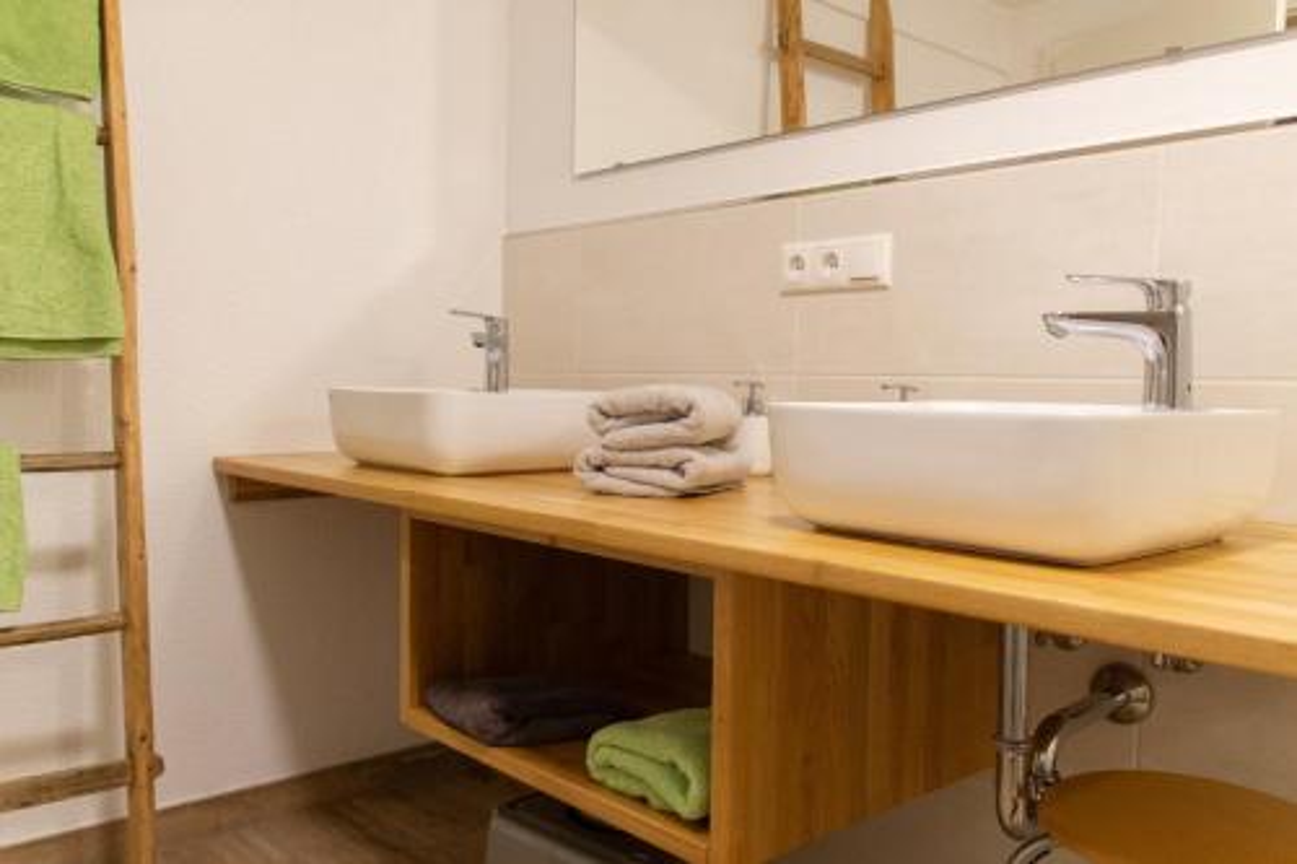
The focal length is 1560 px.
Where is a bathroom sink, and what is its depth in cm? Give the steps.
Position in the image: (1025, 476)
Opposite edges: (776, 465), (1269, 481)
Apparent size = √((1269 − 776)² + (481 − 465)²) = 493 px
Real size ≈ 46.4 cm
Depth = focal length × real size / apparent size = 1560 × 46.4 / 493 = 146.8 cm
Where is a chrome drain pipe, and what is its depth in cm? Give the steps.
Position in the image: (1015, 738)
Opposite edges: (1012, 626), (1015, 839)
Apparent size = √((1015 − 1012)² + (839 − 626)²) = 213 px
Real size ≈ 24.4 cm
Depth = focal length × real size / apparent size = 1560 × 24.4 / 213 = 178.7 cm
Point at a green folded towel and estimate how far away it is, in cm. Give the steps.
Position in the image: (657, 761)
Opposite edges: (587, 751), (709, 769)
Apparent size = √((709 − 587)² + (769 − 751)²) = 123 px
Real size ≈ 13.9 cm
Depth = focal length × real size / apparent size = 1560 × 13.9 / 123 = 176.3 cm
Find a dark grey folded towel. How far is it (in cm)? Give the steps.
Position in the image: (525, 709)
Opposite edges: (429, 704), (631, 714)
Apparent size = √((631 − 429)² + (714 − 704)²) = 202 px
Real size ≈ 25.7 cm
Depth = focal length × real size / apparent size = 1560 × 25.7 / 202 = 198.5 cm
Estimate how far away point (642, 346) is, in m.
2.477
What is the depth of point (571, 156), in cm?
262.6
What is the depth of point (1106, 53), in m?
1.892
